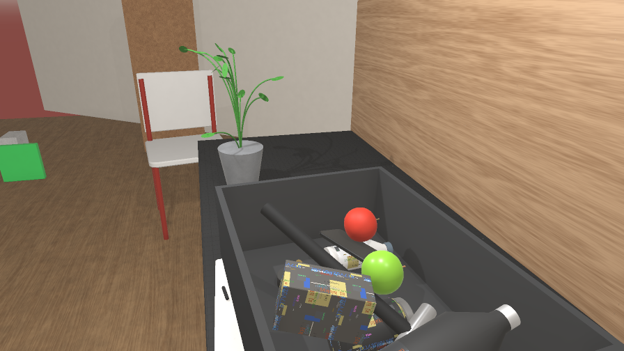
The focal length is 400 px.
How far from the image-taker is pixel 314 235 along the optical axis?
38.44 inches

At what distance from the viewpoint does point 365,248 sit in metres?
0.83

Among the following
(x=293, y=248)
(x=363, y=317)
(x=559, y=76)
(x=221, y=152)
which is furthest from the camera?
(x=221, y=152)

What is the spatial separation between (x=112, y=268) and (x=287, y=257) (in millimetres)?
1441

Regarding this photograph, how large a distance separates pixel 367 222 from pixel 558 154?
0.40 m

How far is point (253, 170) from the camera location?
1.22m

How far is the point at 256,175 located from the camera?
1242 millimetres

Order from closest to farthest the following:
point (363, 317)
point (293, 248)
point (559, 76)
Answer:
point (363, 317)
point (559, 76)
point (293, 248)

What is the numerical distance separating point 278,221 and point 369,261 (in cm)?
17.4

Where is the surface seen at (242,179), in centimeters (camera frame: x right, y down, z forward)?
(-21.1, 1.2, 121.5)

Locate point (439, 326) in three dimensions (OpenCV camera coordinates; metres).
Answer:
(0.159, 0.189, 0.497)

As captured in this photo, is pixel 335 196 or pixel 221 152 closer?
pixel 335 196

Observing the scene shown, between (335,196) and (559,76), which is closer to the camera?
(559,76)

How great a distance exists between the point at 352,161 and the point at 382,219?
1.736 feet

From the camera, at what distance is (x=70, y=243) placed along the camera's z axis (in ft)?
7.13

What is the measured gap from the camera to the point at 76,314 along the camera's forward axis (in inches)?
66.04

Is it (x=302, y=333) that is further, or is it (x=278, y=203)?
(x=278, y=203)

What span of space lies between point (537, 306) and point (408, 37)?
3.149ft

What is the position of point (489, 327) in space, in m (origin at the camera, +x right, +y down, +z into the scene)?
(0.221, 0.190, 0.499)

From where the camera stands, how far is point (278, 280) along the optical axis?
80.2cm

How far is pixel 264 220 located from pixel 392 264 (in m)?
0.39

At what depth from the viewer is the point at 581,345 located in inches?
19.87

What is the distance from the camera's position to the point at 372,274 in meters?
0.61
